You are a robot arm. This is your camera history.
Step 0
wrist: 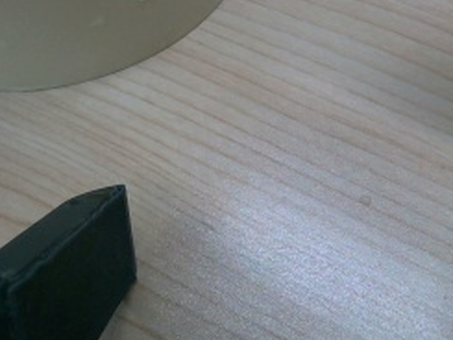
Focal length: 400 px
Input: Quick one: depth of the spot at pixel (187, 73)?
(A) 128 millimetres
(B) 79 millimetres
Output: A
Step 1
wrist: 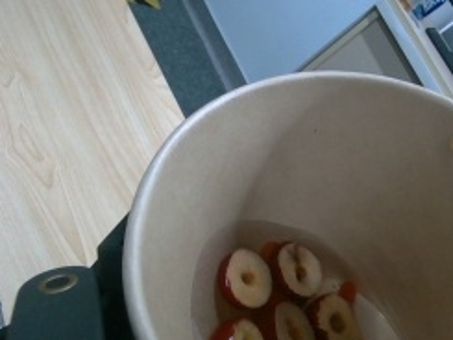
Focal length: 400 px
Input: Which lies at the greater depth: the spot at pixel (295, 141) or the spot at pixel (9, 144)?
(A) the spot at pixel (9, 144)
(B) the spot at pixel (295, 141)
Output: A
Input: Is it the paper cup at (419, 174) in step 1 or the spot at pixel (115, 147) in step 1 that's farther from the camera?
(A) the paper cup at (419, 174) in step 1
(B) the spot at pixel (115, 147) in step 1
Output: B
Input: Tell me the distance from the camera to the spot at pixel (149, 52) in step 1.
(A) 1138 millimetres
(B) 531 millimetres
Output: B
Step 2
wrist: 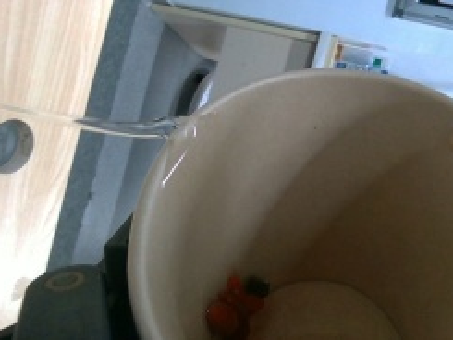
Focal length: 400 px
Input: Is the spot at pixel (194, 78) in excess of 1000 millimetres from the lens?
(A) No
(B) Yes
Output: B
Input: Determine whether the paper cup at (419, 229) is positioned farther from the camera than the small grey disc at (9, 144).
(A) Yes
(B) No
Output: B
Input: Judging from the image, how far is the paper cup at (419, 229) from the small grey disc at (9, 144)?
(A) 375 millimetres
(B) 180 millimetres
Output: A
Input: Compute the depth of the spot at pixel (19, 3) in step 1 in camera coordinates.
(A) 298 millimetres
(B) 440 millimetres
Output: B
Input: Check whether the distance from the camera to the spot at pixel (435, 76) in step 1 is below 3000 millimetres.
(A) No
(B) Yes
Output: B
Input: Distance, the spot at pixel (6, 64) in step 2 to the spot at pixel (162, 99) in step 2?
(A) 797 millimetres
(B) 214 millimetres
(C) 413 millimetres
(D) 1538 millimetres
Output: D
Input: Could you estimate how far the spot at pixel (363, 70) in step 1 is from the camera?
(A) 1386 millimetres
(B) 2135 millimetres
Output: A
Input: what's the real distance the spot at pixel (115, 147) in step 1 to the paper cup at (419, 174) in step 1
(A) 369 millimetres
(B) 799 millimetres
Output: A
